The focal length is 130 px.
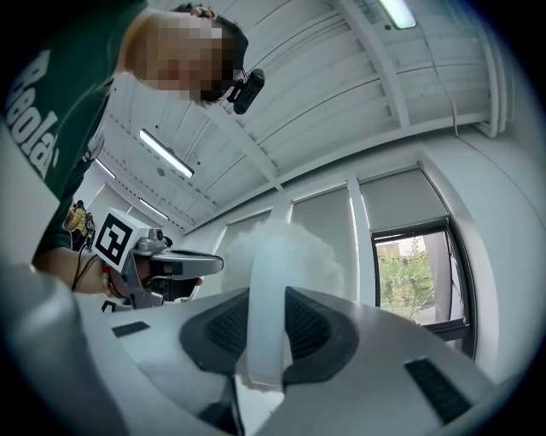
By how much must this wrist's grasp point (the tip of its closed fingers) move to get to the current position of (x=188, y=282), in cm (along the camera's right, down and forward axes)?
(-13.9, 5.3, 7.8)

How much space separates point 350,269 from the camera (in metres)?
0.856

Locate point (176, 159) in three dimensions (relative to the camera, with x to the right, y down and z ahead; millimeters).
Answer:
(-1463, -924, 1568)

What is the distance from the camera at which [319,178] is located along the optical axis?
143.8 cm

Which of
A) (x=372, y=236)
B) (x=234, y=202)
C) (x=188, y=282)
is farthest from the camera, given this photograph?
(x=234, y=202)

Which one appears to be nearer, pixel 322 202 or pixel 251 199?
pixel 322 202

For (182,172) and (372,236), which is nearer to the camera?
(372,236)

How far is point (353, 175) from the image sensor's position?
1.101 m

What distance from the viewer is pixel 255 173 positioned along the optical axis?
1940 millimetres

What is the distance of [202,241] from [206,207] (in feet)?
3.256

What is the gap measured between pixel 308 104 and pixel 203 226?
13.509 feet

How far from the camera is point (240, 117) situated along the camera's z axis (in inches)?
50.43

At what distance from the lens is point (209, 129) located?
1.440m

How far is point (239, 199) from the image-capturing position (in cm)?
229.0

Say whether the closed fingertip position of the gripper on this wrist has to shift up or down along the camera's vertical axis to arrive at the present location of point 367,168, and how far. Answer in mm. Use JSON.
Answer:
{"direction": "up", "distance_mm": 599}

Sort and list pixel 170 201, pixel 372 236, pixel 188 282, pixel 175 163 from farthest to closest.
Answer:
pixel 170 201 > pixel 175 163 > pixel 372 236 > pixel 188 282

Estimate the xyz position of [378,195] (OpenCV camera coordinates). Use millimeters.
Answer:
(1012, -242, 1020)

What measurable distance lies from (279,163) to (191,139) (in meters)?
1.416

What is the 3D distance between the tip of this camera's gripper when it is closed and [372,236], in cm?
118.0

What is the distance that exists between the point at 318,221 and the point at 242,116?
151.9 centimetres

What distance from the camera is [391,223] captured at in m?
0.825

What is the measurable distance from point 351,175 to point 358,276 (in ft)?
3.045

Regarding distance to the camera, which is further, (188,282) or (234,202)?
(234,202)

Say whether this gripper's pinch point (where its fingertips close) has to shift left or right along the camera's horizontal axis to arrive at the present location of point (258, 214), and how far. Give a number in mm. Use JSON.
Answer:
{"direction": "left", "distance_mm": 233}

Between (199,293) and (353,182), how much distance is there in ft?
9.450

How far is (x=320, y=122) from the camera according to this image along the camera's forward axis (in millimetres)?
1140

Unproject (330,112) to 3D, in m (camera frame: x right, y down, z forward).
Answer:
(0.594, -1.114, 1.029)
